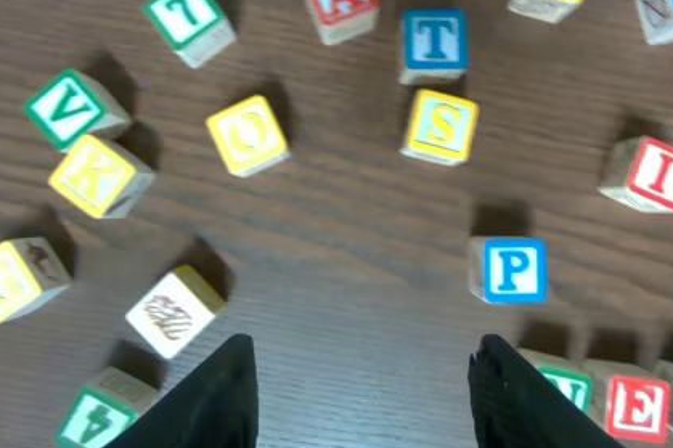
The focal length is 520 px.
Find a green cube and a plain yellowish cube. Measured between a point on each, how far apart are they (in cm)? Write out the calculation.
Green cube: pixel (73, 109), depth ≈ 24.7 cm
Plain yellowish cube: pixel (15, 276), depth ≈ 24.1 cm
Offset across the image ≈ 8.2 cm
Depth offset = 24.7 - 24.1 = 0.6 cm
Distance = √(offset across the image² + depth offset²) = √(8.2² + 0.6²) = 8.2 cm
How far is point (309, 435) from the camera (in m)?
0.273
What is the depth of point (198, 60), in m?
0.273
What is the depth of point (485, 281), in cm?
25.2
